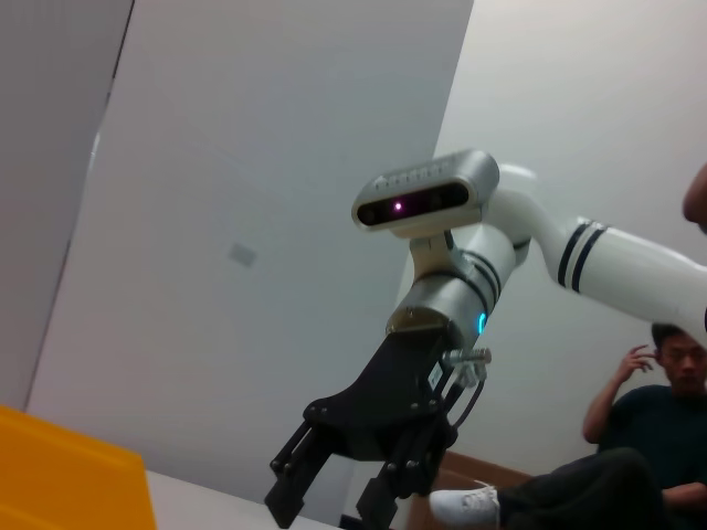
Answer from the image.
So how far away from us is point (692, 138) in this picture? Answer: The depth is 2535 millimetres.
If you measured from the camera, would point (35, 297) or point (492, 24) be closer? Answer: Point (35, 297) is closest.
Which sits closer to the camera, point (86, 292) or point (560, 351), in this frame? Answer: Point (86, 292) is closer to the camera.
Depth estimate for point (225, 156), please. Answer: Maybe 840 millimetres.
